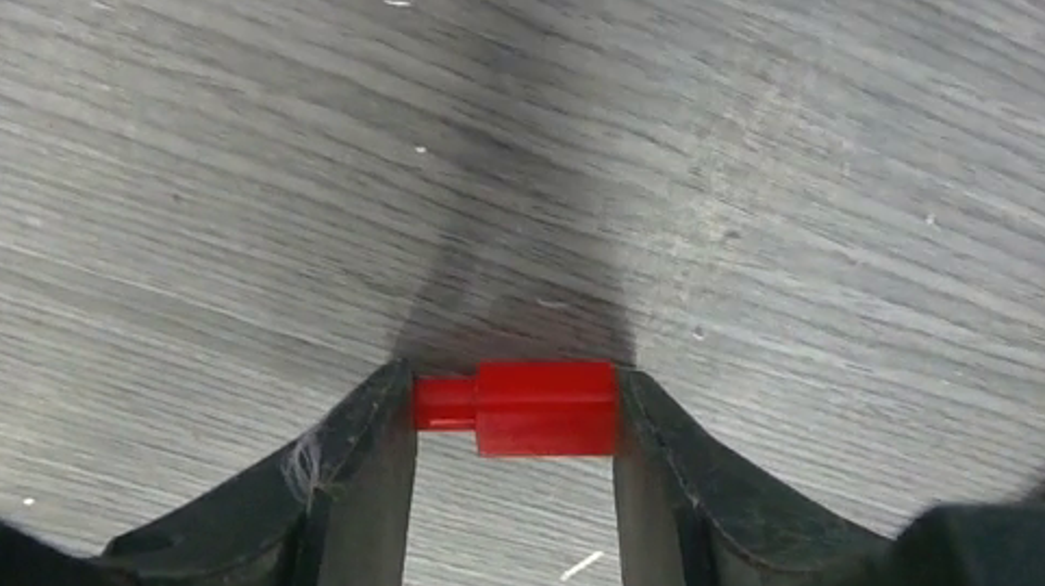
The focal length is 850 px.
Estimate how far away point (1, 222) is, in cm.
13.2
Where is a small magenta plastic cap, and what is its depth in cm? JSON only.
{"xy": [522, 406], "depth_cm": 13.8}
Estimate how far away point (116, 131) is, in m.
0.126
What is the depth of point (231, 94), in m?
0.124
